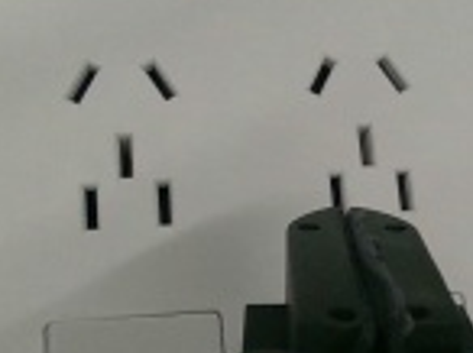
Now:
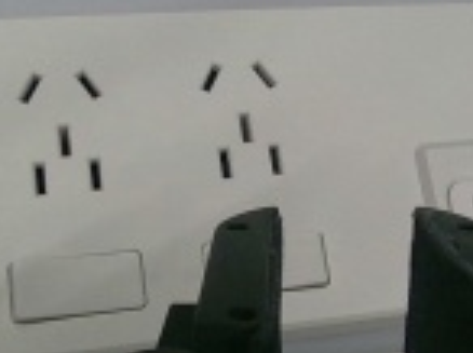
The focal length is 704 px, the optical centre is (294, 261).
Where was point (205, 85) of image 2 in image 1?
[314, 86]
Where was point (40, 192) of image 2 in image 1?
[90, 226]
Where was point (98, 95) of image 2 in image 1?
[172, 95]
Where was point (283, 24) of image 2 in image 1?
[419, 5]
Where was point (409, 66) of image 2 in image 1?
out of view
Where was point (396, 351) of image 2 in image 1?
out of view
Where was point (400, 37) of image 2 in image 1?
out of view
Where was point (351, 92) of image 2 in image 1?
out of view
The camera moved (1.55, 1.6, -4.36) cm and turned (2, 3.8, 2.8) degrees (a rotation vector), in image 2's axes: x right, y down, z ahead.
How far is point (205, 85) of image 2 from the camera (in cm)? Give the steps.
In image 1: (314, 86)
Lens distortion: small
Corrected for the turn = (314, 86) rotated by (-2, -3.8, -2.8) degrees = (259, 112)
Parallax in x = 259 - 205 = 54 px
Pixels from centre = 259 - 294 = -35 px
Depth = (focal length × move right - pixels from centre × move ahead) / parallax = (704 × 1.55 - (-35) × (-4.36)) / 54 = (1091.2 - 152.6) / 54 = 938.6 / 54 = 17.4 cm
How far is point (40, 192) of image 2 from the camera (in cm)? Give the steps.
In image 1: (90, 226)
Lens distortion: small
Corrected for the turn = (90, 226) rotated by (-2, -3.8, -2.8) degrees = (38, 261)
Parallax in y = 261 - 192 = 69 px
Pixels from centre = 261 - 261 = 0 px
Depth = (focal length × move down - pixels from centre × move ahead) / parallax = (704 × 1.6 - 0 × (-4.36)) / 69 = (1126.4 - 0) / 69 = 1126.4 / 69 = 16.3 cm
